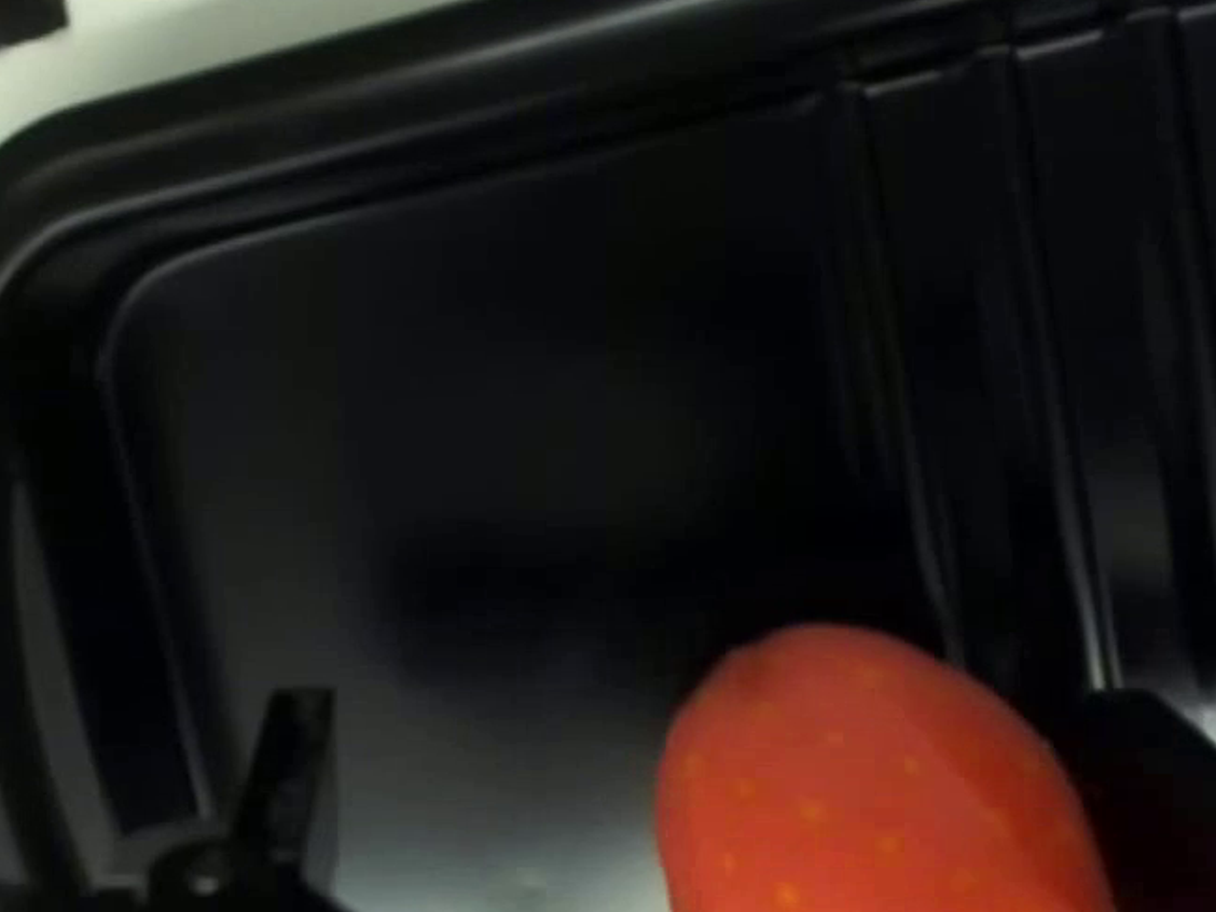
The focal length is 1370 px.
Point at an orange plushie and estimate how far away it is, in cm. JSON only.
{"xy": [886, 883], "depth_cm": 14.0}
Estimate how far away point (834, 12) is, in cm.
14.3
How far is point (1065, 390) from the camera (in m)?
0.16
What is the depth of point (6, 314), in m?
0.17
